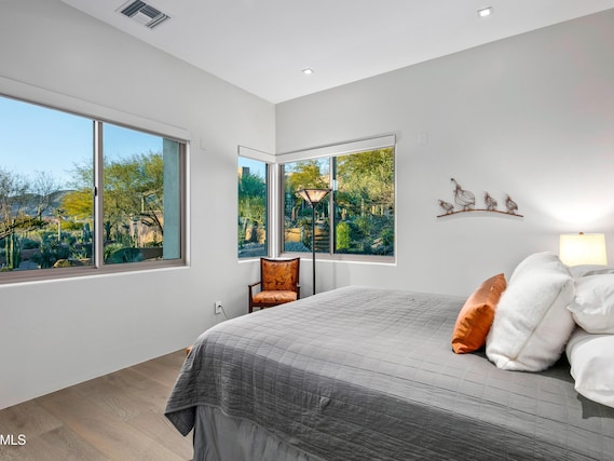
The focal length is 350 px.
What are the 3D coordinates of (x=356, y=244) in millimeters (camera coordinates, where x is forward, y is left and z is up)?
(4324, -597, -171)

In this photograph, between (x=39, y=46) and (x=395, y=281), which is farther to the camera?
(x=395, y=281)

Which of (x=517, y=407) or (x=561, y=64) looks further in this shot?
(x=561, y=64)

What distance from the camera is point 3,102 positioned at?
7.89 feet

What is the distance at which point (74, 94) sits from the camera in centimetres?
269

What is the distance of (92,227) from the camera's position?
2944 mm

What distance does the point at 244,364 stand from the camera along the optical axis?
1.54 metres

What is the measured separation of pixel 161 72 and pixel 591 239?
391 centimetres

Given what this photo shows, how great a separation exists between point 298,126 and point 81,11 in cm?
254

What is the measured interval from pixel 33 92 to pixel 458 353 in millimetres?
3105

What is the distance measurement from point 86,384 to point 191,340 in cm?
108

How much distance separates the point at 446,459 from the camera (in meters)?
1.05

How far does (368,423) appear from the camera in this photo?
47.1 inches

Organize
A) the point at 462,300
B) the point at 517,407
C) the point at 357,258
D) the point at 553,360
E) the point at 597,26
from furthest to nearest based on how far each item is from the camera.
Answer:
the point at 357,258, the point at 597,26, the point at 462,300, the point at 553,360, the point at 517,407

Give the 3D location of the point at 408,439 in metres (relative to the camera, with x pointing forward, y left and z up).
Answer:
(1.12, -0.32, -0.66)

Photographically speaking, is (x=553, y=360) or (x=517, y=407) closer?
(x=517, y=407)

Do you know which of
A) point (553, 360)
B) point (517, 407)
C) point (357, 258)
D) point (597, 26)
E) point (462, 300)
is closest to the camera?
point (517, 407)

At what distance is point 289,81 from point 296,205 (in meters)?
1.56

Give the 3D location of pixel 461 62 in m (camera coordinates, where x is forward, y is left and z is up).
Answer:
(3.51, -1.50, 1.64)

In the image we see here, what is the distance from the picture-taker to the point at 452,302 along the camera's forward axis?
2.34 m

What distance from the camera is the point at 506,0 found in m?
2.72

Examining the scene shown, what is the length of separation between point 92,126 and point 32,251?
3.63ft

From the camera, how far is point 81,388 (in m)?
2.63
